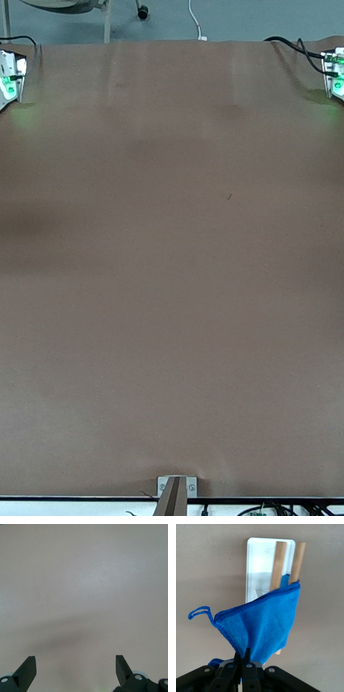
Along the camera's viewing axis, pixel <282, 586> is 33 cm out.
The z-distance from the camera to the rods at <280, 562> is 19 cm.
Along the camera's viewing axis, pixel <182, 676> is 10 cm out.
In this photo, of pixel <304, 556> and pixel <278, 572>, the one closer to the camera is pixel <278, 572>.
The depth at the towel at <264, 625> is 18 cm.
The depth of pixel <297, 606> is 39 cm.
The real-world distance between the rods at <280, 562> and the towel at <264, 625> is approximately 9 cm.
